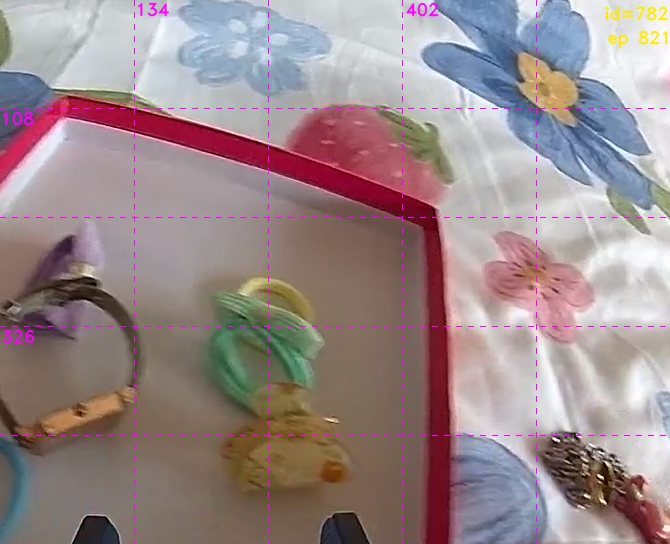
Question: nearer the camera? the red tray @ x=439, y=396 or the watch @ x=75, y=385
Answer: That's the watch.

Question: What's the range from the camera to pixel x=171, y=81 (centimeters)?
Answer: 37.0 centimeters, roughly.

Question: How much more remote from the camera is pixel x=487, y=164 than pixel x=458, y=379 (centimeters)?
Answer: 14.6 centimeters farther.

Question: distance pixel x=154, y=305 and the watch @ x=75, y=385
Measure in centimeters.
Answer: Just about 5.3 centimeters.

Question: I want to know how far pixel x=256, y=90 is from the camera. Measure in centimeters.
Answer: The depth is 39.9 centimeters.

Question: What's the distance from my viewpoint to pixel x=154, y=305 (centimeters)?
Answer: That's 24.0 centimeters.

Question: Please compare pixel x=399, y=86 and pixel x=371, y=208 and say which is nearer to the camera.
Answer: The nearer one is pixel x=371, y=208.

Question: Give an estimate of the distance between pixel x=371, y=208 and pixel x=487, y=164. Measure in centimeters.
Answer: Around 14.0 centimeters, point to point.

